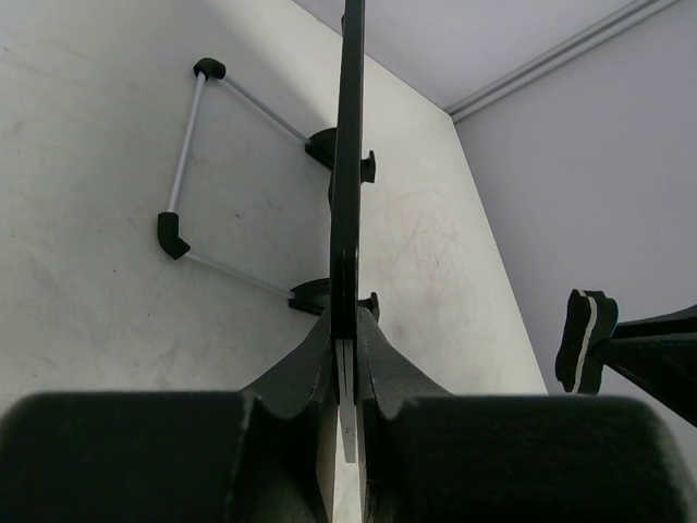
[request] farther from camera: the point at x=420, y=341 or the point at x=206, y=277? Tell me briefly.
[reply] The point at x=420, y=341 is deeper.
[request] What's the distance to the point at x=375, y=391 from the camera position? Tell me briefly.
[reply] 7.8 centimetres or so.
[request] closer to camera: the point at x=56, y=33 or the point at x=606, y=37? Tell me briefly.
[reply] Should be the point at x=56, y=33.
[request] Find the depth of the point at x=365, y=284. Tell me briefly.
[reply] Its depth is about 37.2 centimetres.
[request] Distance of the point at x=247, y=60 from the lens? Tell me briefly.
[reply] I'd estimate 34.7 centimetres.
[request] What is the direct line distance between the point at x=375, y=391 and the point at x=365, y=284? Tell me briefly.
[reply] My estimate is 29.4 centimetres.
